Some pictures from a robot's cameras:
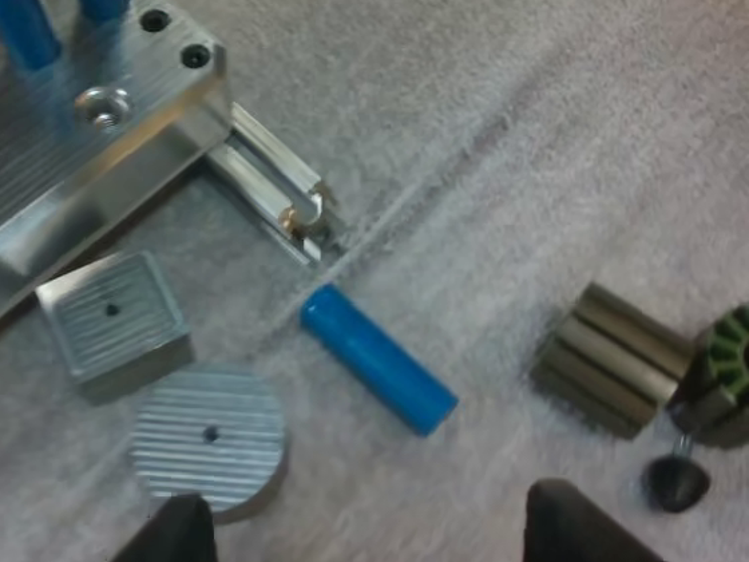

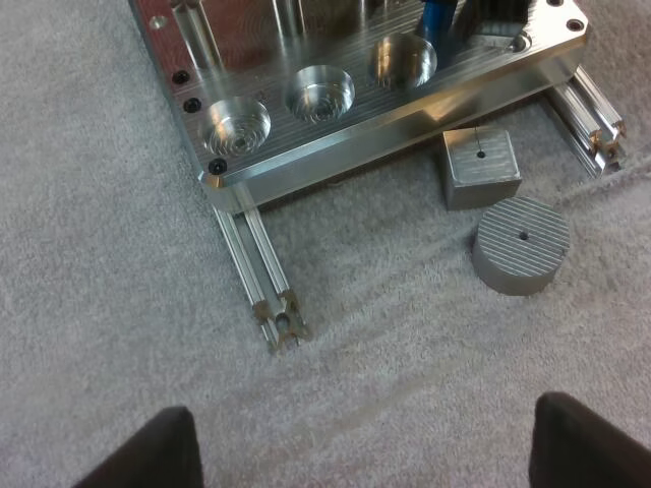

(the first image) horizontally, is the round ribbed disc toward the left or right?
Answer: left
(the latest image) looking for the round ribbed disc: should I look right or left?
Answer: right
